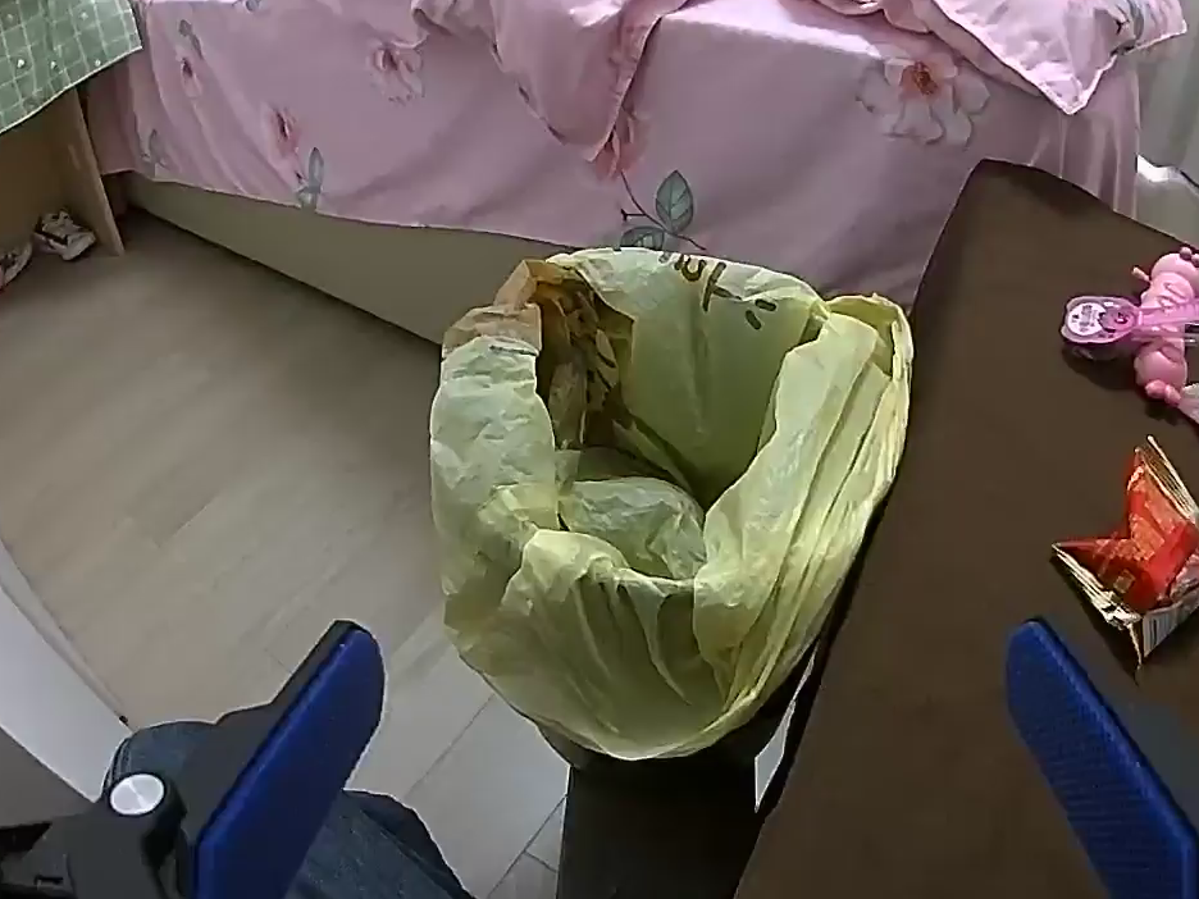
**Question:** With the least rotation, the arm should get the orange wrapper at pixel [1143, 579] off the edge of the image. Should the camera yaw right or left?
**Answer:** left

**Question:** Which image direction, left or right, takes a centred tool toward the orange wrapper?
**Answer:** right

